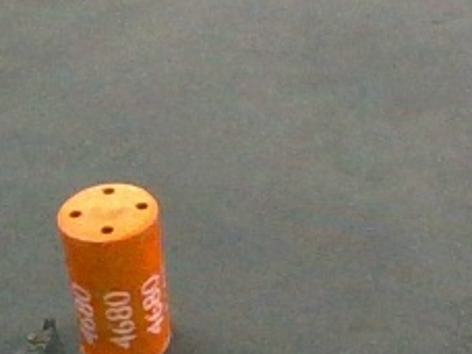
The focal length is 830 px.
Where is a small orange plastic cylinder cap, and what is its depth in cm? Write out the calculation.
Position in the image: (106, 222)
Endpoints: (71, 283), (163, 272)
Size in pixels = sqrt((163 - 71)^2 + (283 - 272)^2) = 93 px
True size ≈ 4.1 cm
Depth = focal length * true size / size in pixels = 830 * 4.1 / 93 = 36.6 cm
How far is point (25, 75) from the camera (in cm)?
69.9
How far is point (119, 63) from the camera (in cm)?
72.6
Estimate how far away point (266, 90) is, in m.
0.684
